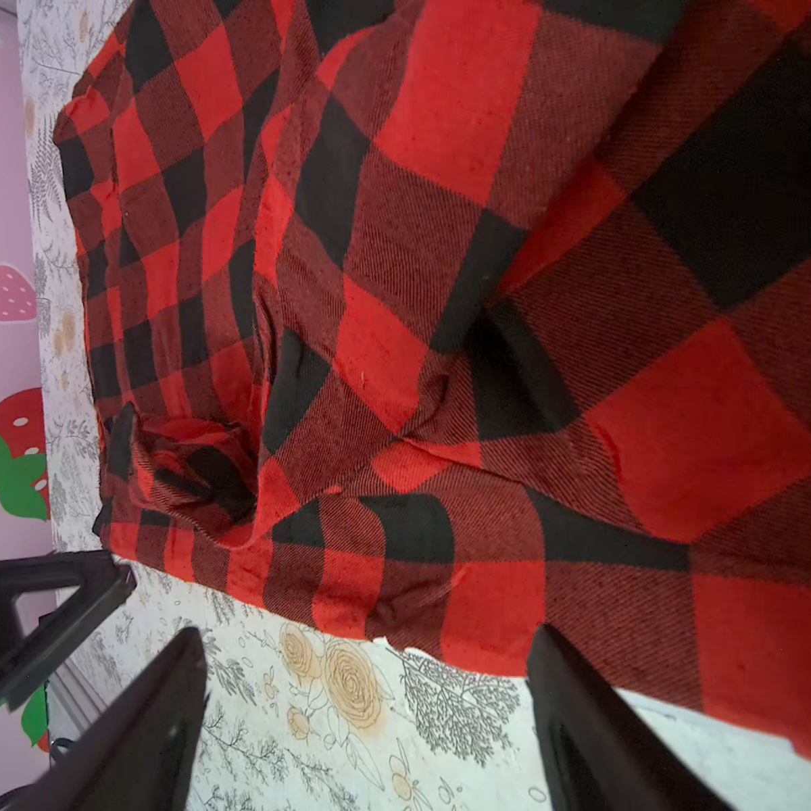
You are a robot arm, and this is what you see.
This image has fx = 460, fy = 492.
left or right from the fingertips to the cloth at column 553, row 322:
right
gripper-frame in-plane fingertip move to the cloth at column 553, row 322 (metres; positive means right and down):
(0.053, -0.047)
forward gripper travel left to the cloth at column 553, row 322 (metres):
0.059
